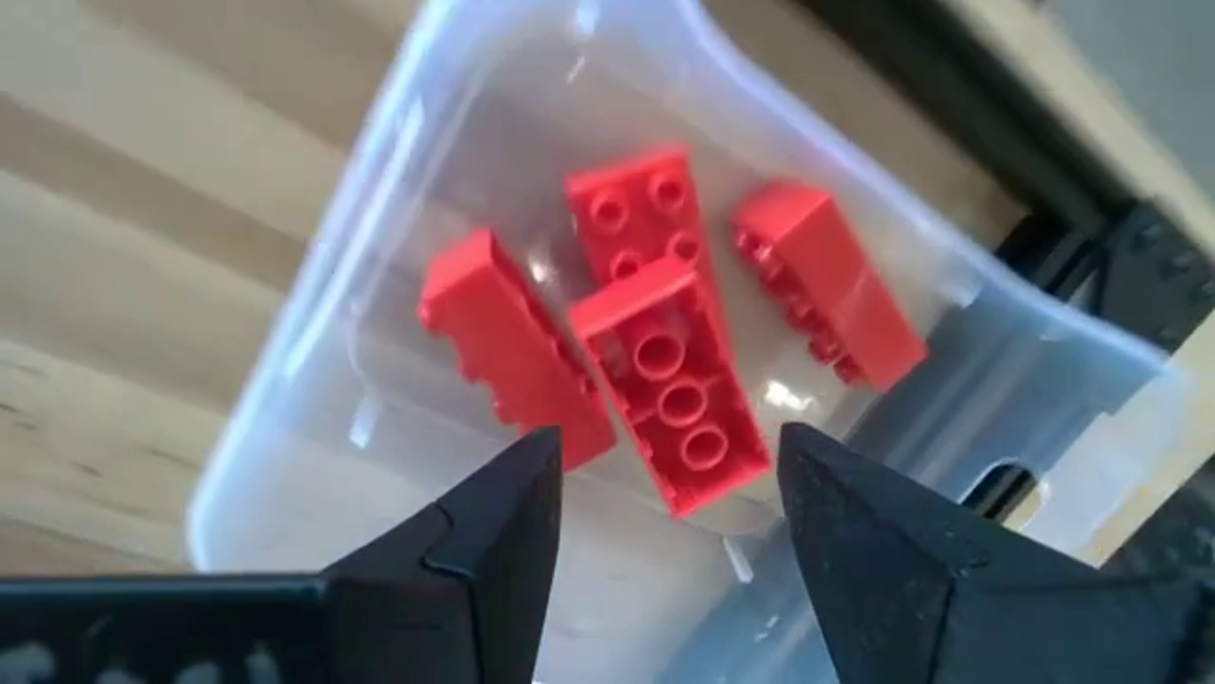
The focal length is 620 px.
Prompt: If I flick the small red rectangular plastic brick at (800, 246) sideways toward whichever left-or-right border of the image is farthest, does it go right or left?
Response: left

Prompt: Looking through the back of a transparency of this image, is the small red rectangular plastic brick at (800, 246) on the right or left of the glossy red plastic block at (479, 306)?
Response: left

